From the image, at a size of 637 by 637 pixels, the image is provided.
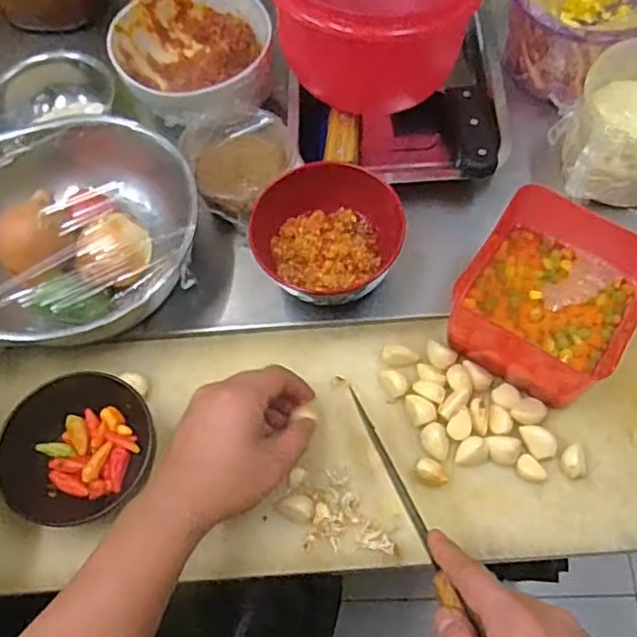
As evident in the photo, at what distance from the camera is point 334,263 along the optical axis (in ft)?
1.713

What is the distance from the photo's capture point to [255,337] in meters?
0.548

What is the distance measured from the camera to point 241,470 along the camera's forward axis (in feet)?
1.326

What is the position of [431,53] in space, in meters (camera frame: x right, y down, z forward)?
(0.098, -0.227, 0.536)

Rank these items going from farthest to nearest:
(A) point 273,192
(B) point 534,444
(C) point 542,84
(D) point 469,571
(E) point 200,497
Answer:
(C) point 542,84 → (A) point 273,192 → (B) point 534,444 → (E) point 200,497 → (D) point 469,571

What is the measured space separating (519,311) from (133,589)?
33.8 centimetres

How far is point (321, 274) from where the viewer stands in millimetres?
524

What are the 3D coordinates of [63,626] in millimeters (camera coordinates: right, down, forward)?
(-136, 165, 337)

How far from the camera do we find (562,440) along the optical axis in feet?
1.595

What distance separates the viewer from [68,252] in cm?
52.9

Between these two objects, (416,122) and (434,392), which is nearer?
(434,392)

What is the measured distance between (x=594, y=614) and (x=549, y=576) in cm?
33.7

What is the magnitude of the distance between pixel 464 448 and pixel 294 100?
14.10 inches

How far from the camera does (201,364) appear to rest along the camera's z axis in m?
0.537

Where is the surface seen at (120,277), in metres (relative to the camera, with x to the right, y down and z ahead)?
(-0.160, -0.033, 0.520)

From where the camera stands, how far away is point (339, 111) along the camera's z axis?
22.77 inches

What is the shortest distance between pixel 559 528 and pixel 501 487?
5.2cm

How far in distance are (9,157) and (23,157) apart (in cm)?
1.2

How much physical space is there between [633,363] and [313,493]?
282 millimetres

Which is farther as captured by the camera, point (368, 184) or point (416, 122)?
point (416, 122)

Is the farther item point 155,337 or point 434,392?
point 155,337

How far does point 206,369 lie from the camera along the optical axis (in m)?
0.534

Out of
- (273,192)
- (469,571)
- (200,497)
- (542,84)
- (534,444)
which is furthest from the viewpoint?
(542,84)
